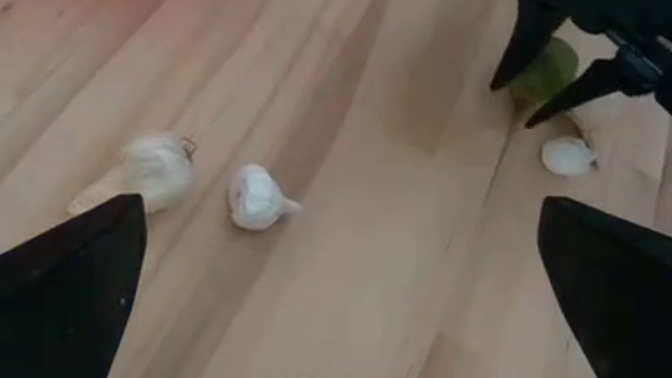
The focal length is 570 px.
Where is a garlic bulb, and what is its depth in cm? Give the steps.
Position in the image: (258, 204)
Opposite edges: (233, 179), (275, 222)
Apparent span = √((275 − 233)² + (222 − 179)²) = 60 px
Actual span ≈ 3.3 cm
Distance from the camera = focal length × actual span / apparent span = 570 × 3.3 / 60 = 31.4 cm
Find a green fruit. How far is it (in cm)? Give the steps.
Position in the image: (549, 75)
Opposite edges: (520, 105), (572, 47)
Apparent span = √((572 − 520)² + (105 − 47)²) = 78 px
Actual span ≈ 5.6 cm
Distance from the camera = focal length × actual span / apparent span = 570 × 5.6 / 78 = 40.9 cm
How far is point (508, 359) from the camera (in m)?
0.350
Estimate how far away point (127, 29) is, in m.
0.358
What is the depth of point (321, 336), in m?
0.318
